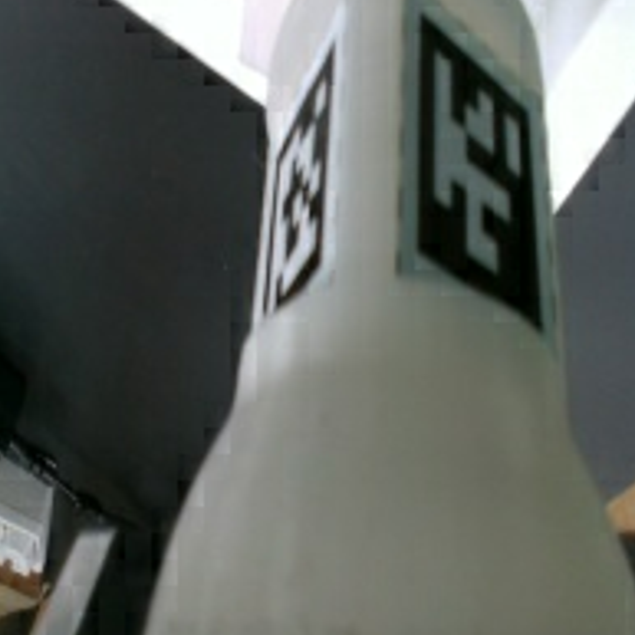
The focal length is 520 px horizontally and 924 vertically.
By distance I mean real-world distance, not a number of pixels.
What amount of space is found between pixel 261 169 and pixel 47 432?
9.62 inches

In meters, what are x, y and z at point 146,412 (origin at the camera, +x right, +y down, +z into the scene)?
(-0.110, 0.034, 0.341)

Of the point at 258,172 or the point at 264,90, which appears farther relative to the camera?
the point at 258,172

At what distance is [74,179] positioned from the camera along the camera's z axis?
0.805ft

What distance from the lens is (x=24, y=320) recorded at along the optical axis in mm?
312

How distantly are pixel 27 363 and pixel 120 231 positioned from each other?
0.399ft

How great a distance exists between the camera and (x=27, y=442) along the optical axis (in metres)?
0.371

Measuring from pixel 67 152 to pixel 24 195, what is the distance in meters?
0.036

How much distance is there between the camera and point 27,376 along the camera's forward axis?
1.130 feet

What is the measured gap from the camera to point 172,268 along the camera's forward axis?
26.5cm

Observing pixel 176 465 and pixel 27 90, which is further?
pixel 176 465

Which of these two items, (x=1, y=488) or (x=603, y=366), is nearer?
(x=603, y=366)

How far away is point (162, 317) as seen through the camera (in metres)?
0.287

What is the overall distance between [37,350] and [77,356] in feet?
0.084

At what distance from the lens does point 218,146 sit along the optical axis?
220 millimetres

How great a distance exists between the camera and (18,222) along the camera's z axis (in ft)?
0.880

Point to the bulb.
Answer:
[380, 389]

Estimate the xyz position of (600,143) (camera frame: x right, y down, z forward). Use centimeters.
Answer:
(8.3, -2.9, 14.9)
